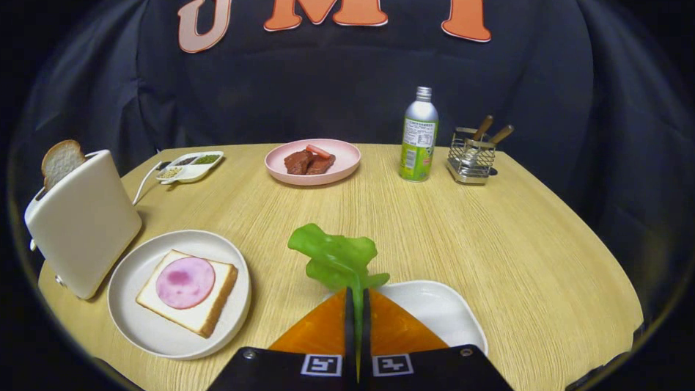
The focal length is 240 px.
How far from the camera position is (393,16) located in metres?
0.489

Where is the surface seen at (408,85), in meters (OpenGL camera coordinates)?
(0.177, 0.372, -0.624)

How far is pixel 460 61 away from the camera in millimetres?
543

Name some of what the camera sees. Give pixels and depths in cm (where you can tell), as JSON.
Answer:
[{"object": "small white condiment dish", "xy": [190, 166], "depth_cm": 50.9}, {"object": "green bottle", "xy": [418, 136], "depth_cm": 40.8}, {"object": "white toaster", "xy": [83, 224]}, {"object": "leafy greens", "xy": [338, 258]}, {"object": "white tray", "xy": [448, 312], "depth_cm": 18.9}, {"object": "bread slice", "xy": [61, 161]}]

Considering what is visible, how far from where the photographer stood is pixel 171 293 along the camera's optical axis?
0.595 feet

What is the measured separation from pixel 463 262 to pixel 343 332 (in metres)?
0.228

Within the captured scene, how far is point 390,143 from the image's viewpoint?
0.746 m

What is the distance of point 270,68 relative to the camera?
640mm

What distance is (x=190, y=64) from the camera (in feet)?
2.112

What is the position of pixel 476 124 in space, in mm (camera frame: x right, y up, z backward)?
(410, 261, -657)

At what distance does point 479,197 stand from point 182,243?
0.503 metres

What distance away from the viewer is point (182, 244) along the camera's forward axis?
0.263m

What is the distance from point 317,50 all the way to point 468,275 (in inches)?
28.92

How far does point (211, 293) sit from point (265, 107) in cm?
71.2

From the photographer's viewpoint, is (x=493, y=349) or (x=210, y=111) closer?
(x=493, y=349)

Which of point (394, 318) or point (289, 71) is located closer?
point (394, 318)

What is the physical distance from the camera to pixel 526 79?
1.684ft
